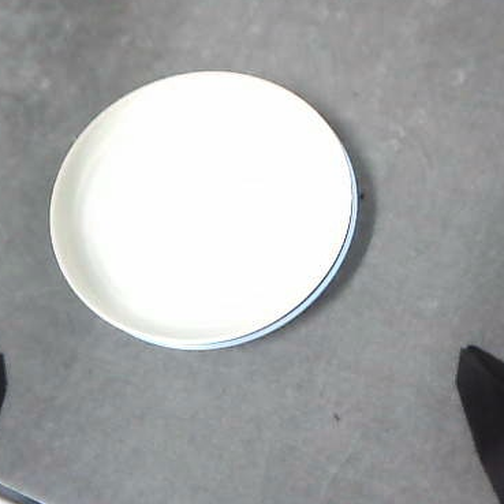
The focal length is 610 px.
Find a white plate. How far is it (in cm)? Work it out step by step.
Pixel: (202, 204)
Edge pixels: (98, 315), (307, 105)
Size in pixels = √((307 - 98)² + (315 - 105)²) = 296 px
Physical size ≈ 20.0 cm
Distance from the camera = focal length × physical size / size in pixels = 610 × 20.0 / 296 = 41.2 cm
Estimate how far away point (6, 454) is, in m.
0.396
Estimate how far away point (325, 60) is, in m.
0.482
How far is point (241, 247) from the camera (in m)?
0.425
